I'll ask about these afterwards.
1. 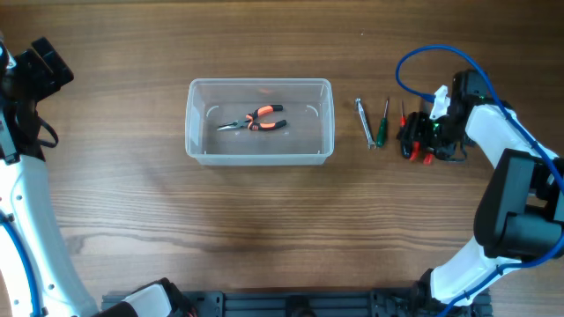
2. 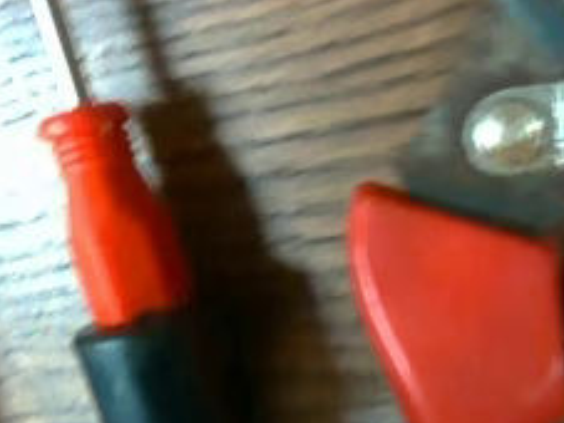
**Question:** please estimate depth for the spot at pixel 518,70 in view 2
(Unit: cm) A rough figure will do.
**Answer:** 7 centimeters.

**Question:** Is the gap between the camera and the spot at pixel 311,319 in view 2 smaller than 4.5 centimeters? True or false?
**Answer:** False.

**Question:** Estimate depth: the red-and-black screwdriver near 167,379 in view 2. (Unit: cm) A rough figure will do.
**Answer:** 9 centimeters.

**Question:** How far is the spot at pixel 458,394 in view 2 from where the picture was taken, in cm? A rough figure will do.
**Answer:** 8 centimeters.

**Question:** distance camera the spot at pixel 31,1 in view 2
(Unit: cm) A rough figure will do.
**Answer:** 10 centimeters.

